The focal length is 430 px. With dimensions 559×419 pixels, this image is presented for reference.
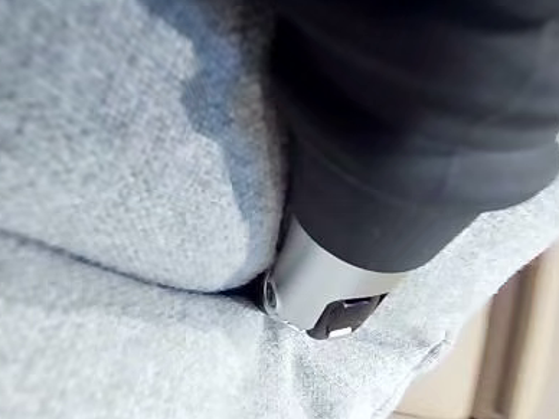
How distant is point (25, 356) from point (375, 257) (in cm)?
5.9

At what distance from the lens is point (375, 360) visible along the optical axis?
0.117m

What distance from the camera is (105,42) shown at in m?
0.062

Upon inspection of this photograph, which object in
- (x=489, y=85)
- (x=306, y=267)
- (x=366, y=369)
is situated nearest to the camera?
(x=489, y=85)

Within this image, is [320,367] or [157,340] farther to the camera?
[320,367]

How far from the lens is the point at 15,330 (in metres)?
0.073

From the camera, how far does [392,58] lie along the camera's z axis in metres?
0.059

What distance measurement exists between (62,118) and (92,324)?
0.033 meters

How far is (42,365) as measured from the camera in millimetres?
73

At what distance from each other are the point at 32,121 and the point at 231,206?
0.032 meters

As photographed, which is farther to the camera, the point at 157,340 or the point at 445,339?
the point at 445,339

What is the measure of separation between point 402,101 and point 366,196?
0.017m

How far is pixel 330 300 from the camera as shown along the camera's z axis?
9.1cm

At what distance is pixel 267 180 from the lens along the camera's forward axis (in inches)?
2.80

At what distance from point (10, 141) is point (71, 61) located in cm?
1.6

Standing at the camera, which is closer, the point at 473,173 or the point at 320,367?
the point at 473,173

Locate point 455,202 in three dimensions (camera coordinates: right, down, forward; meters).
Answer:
(0.029, -0.001, 0.072)

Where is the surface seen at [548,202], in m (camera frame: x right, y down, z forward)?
(0.056, -0.002, 0.090)

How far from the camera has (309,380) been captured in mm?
106

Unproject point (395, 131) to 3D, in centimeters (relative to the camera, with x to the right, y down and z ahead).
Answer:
(1.8, -1.2, 6.6)

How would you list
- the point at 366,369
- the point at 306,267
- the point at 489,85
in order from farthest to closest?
the point at 366,369
the point at 306,267
the point at 489,85

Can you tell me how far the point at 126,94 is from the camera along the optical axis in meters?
0.066

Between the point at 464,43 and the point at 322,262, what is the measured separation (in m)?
0.042
